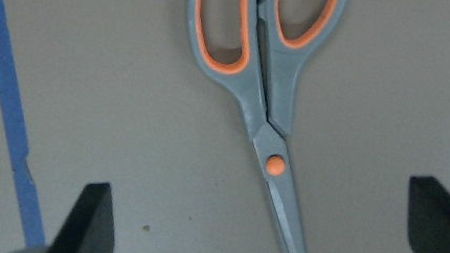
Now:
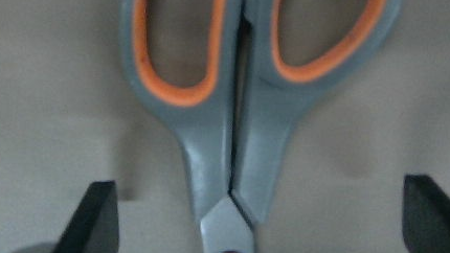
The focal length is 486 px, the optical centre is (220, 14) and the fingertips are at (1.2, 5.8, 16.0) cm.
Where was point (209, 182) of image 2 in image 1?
[254, 115]
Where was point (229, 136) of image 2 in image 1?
[262, 86]
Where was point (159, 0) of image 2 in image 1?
[206, 15]
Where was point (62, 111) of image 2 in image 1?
[159, 90]
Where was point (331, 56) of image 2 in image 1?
[313, 29]
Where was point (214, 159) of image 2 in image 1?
[255, 101]
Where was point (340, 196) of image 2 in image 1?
[332, 111]
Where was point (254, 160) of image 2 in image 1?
[278, 98]
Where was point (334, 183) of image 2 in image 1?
[327, 104]
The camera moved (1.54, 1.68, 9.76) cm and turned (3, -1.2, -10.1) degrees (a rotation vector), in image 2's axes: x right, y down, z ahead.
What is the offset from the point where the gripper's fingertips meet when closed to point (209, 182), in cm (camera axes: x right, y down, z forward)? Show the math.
Same point in image 1: (254, 115)
Lens distortion: small
With the camera's turn undone = (254, 115) rotated by (-3, 1.2, 10.1) degrees = (244, 147)
Shift in x = 244 - 209 = 35 px
Pixels from centre = 244 - 220 = 24 px
Depth = (focal length * move right - pixels from centre * move ahead) / shift = (486 * 1.54 - 24 * 9.76) / 35 = (748.44 - 234.24) / 35 = 514.2 / 35 = 14.7 cm
Right of the camera = (x - centre x) * depth / focal length = (209 - 220) * 14.7 / 486 = -0.3 cm
Down from the camera = (y - centre y) * depth / focal length = (182 - 14) * 14.7 / 486 = 5.1 cm
Offset = (right, down, depth) - fingertips = (-0.3, 5.1, 14.7) - (1.2, 5.8, 16.0) = (-1.5, -0.7, -1.3) cm
Between the fingers? yes
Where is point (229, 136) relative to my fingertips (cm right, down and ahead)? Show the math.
Same point in image 1: (262, 86)
Lens distortion: small
With the camera's turn undone = (262, 86) rotated by (-3, 1.2, 10.1) degrees = (257, 120)
Shift in x = 257 - 229 = 28 px
Pixels from centre = 257 - 220 = 37 px
Depth = (focal length * move right - pixels from centre * move ahead) / shift = (486 * 1.54 - 37 * 9.76) / 28 = (748.44 - 361.12) / 28 = 387.32 / 28 = 13.8 cm
Right of the camera = (x - centre x) * depth / focal length = (229 - 220) * 13.8 / 486 = 0.3 cm
Down from the camera = (y - centre y) * depth / focal length = (136 - 14) * 13.8 / 486 = 3.5 cm
Offset = (right, down, depth) - fingertips = (0.3, 3.5, 13.8) - (1.2, 5.8, 16.0) = (-0.9, -2.3, -2.2) cm
Between the fingers? no
